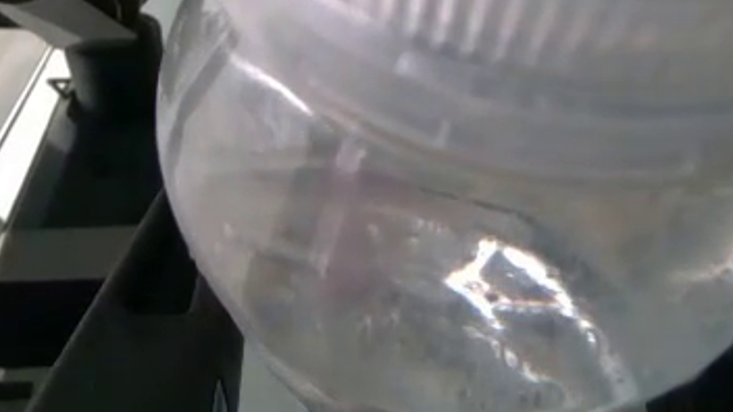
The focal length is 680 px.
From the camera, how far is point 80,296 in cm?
45.6

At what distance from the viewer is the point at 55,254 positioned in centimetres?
46.8

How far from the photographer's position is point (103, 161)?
1.709 ft

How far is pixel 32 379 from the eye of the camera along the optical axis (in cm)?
43.4

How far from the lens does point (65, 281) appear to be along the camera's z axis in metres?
0.45

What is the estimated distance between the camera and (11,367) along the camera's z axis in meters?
0.45

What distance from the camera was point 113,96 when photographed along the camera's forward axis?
1.724ft

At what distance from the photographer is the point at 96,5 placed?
1.529ft

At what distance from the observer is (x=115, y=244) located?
47.3 cm
